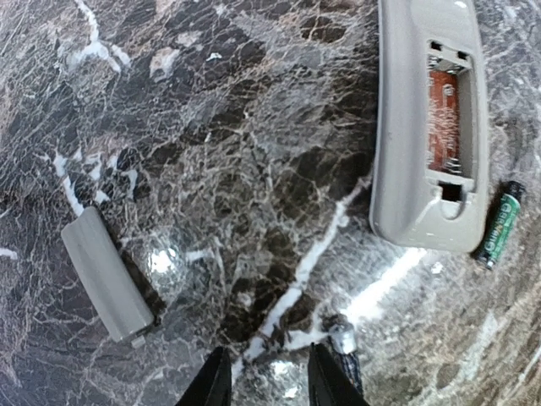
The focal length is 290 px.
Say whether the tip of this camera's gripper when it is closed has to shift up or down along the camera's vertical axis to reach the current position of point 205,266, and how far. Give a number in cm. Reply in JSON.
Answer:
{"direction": "up", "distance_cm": 3.0}

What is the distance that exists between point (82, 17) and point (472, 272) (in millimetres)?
232

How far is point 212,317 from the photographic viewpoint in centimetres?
11.1

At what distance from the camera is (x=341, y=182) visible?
10.9 centimetres

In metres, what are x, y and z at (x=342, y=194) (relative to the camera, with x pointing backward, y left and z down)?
(-0.109, -0.031, -0.004)

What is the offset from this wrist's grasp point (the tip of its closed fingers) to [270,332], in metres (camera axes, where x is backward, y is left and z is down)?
(-0.018, 0.000, -0.002)

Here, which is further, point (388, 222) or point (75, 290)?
point (75, 290)

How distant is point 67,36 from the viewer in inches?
4.34

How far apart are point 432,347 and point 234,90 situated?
14.4 cm

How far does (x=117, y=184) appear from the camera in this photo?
111 millimetres

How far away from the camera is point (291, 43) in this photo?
0.355ft

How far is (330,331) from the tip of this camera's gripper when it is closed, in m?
0.031

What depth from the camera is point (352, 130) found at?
108 millimetres

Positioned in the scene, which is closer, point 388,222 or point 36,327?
point 388,222

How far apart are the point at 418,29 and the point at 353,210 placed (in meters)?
0.077

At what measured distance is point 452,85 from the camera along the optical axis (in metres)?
0.096

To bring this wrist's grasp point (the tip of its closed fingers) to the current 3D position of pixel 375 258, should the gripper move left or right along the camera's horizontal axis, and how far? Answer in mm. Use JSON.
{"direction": "right", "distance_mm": 43}

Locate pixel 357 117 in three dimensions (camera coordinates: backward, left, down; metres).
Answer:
(-0.108, -0.038, -0.035)

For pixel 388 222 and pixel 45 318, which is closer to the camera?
pixel 388 222

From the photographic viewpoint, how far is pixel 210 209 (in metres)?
0.110

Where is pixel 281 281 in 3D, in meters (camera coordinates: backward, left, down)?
(-0.110, -0.007, 0.030)

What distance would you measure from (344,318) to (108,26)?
0.565 ft

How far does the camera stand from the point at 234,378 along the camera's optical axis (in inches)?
4.38

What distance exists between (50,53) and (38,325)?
14.5 cm

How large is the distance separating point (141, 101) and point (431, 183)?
11.6cm
